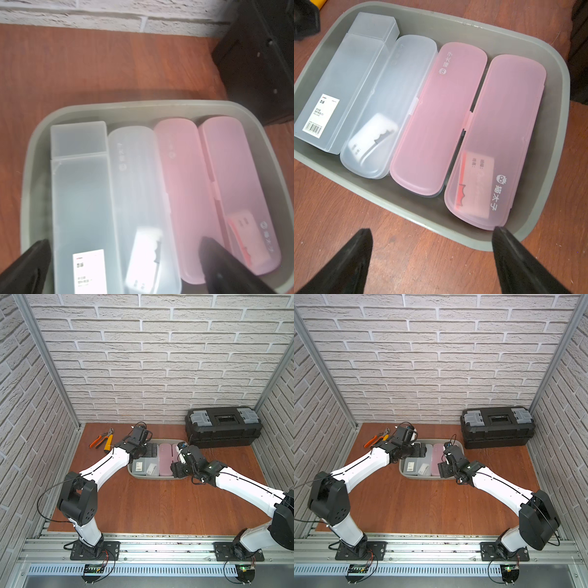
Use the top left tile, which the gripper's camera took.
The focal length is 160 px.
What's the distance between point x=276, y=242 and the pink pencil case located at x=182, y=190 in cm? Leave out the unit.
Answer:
15.3
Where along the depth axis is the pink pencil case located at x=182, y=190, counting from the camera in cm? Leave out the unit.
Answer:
24.9
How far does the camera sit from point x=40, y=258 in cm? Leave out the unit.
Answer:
7.4
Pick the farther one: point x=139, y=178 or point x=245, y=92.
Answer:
point x=245, y=92
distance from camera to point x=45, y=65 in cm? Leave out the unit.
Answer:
28.3
